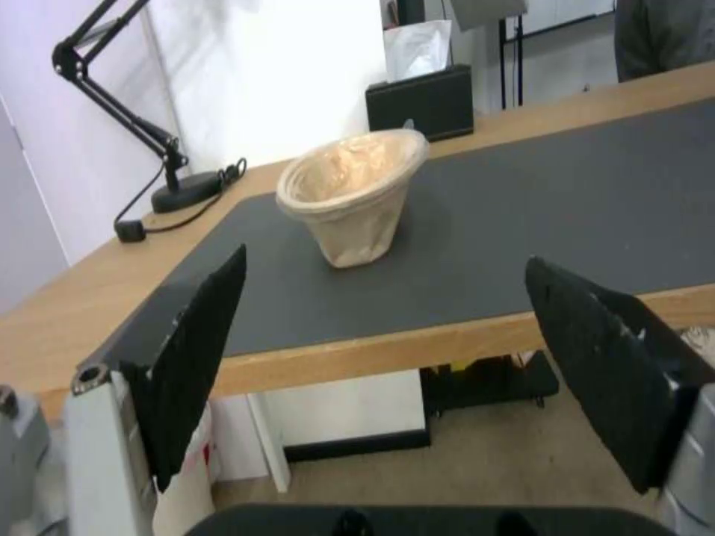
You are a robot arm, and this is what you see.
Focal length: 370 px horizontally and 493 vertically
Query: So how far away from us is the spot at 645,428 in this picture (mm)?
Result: Maybe 77 mm.
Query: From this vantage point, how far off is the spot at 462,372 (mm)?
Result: Somewhere near 1296 mm.
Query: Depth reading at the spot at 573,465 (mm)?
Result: Its depth is about 1041 mm.
